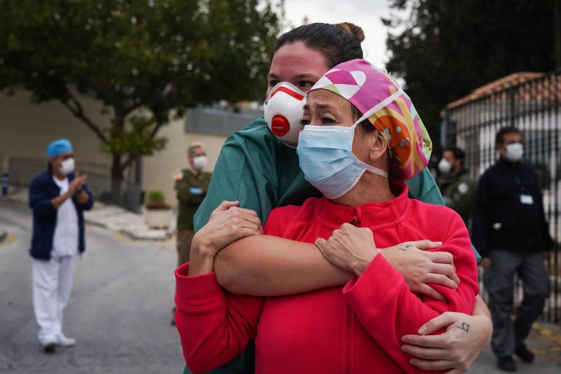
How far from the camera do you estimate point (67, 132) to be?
28.2 meters

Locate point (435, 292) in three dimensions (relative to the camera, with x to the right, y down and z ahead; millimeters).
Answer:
(415, 284, 1599)

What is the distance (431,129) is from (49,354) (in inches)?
556

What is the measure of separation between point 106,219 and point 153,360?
13.9 metres

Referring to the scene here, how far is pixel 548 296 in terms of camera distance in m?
6.31

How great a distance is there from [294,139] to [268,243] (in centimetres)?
40

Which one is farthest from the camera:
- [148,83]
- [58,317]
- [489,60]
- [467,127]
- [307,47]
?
[148,83]

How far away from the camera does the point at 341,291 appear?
65.9 inches

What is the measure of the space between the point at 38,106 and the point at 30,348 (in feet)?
77.5

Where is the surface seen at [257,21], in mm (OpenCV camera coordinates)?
(-887, -6326, 22766)

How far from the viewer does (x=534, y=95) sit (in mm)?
7000

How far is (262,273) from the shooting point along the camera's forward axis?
5.52ft

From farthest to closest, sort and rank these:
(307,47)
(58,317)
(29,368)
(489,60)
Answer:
(489,60) > (58,317) > (29,368) > (307,47)

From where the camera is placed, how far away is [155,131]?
24625 millimetres

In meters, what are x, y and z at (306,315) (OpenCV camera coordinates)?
(0.07, 0.36, 1.67)

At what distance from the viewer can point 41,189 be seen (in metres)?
6.53

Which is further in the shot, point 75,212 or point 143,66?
point 143,66

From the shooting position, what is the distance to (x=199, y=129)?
31.5 meters

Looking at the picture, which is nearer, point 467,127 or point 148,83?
point 467,127

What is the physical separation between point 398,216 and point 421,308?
320 mm

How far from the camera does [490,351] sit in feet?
20.4

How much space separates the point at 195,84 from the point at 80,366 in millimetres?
18150

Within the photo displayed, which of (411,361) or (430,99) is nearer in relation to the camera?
(411,361)
